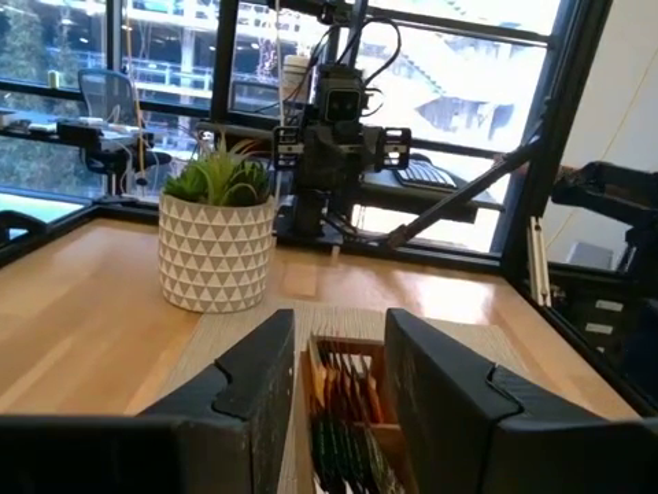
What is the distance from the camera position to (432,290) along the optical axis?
2.232ft

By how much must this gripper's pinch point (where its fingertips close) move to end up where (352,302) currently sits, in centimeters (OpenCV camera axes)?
(2.7, 5.4, 48.2)

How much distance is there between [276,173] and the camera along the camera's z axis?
1.820 feet

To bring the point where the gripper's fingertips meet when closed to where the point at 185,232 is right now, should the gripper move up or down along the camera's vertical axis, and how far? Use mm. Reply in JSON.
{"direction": "up", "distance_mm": 36}

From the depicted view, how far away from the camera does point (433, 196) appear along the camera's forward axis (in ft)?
2.60

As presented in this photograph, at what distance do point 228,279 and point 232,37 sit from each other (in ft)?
2.51

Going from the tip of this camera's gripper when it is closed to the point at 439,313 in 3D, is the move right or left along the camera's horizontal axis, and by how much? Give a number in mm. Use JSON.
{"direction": "right", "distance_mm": 143}

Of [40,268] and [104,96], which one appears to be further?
[104,96]

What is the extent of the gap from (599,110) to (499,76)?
753mm

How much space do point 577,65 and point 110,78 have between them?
10.370 feet

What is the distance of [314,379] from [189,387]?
10.89 inches

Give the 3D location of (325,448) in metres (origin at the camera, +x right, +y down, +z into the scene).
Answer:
(-0.002, 0.124, 0.271)

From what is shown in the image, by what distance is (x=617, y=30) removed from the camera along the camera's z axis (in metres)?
2.78

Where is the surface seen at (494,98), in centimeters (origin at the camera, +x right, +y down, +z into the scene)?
(124.2, -112.4, 343.4)

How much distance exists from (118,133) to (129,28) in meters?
1.48

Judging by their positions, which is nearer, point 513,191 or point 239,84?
point 513,191

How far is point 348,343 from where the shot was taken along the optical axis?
0.36 meters

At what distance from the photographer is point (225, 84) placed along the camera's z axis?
1.10 m

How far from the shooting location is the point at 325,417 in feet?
0.96

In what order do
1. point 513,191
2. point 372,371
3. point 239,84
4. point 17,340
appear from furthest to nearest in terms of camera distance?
point 239,84, point 513,191, point 17,340, point 372,371

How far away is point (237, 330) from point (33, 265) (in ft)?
0.94

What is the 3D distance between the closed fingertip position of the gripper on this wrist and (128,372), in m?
0.33

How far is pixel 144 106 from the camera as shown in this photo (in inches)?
131.15

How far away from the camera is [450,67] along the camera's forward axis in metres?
3.33

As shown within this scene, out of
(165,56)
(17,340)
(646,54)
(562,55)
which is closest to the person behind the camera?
(17,340)

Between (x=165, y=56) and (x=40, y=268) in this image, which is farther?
(x=165, y=56)

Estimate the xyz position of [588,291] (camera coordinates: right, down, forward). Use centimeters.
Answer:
(45.7, 7.9, 80.7)
